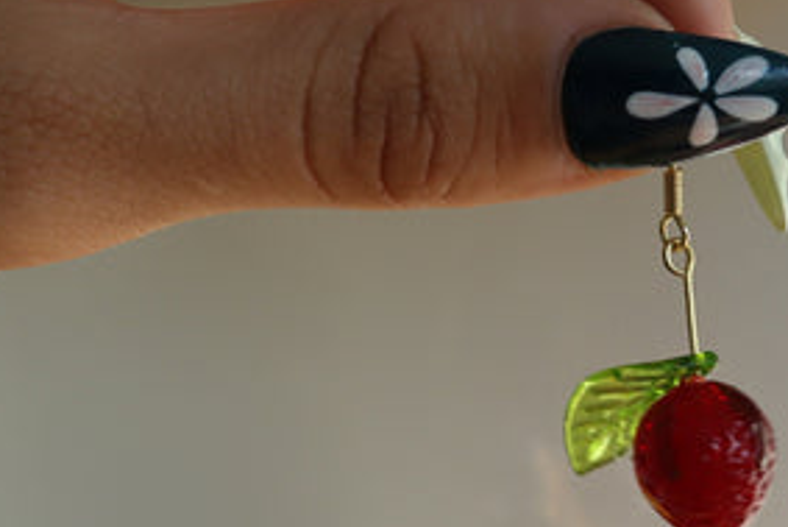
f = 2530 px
The Euclidean distance from the green leaf charm at pixel x=622, y=405 to the red strawberry charm at pixel x=705, y=458 measures 1.4 cm.
The camera sees point x=90, y=37 at a depth of 18.7 cm.
From the viewpoint of this photo, the green leaf charm at pixel x=622, y=405 is 21.7 cm away.
The strawberry earring at pixel x=678, y=416 and point x=57, y=157 sit about 5.4 cm from each other.
The depth of the strawberry earring is 20.8 cm.
